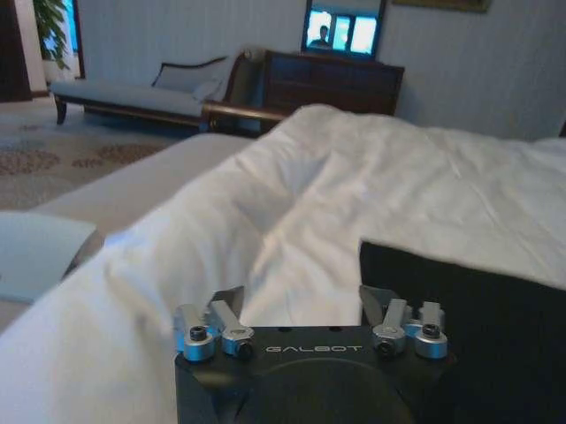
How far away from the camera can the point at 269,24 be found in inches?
129.26

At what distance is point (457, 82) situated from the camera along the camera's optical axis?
3.200m

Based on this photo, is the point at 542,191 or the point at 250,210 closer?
the point at 250,210

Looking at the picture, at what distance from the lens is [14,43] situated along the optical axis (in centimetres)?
371.6

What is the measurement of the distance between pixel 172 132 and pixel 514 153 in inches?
117.62

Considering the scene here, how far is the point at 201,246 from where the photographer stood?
12.18 inches

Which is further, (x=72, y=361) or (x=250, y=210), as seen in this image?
(x=250, y=210)

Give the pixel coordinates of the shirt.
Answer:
[478,336]

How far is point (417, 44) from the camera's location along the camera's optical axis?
3139 mm

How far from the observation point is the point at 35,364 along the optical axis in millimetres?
197

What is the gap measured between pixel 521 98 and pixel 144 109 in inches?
133.08

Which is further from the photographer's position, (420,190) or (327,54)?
(327,54)

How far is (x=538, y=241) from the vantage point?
480 mm

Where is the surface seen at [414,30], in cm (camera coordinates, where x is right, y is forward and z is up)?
(116.1, 310.1, 166.9)

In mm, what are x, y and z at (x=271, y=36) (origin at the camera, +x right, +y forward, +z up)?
(-130, 3320, 1722)

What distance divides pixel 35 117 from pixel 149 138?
127.1 cm

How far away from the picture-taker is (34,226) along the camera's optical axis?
0.561 m

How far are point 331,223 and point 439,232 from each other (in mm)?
148
